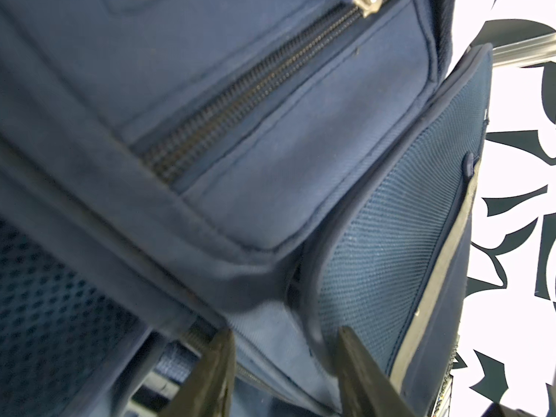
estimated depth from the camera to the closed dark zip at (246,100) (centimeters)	7
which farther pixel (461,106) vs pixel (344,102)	pixel (461,106)
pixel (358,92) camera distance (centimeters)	9
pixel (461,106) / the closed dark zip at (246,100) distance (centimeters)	14
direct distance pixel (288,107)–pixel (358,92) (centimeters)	3
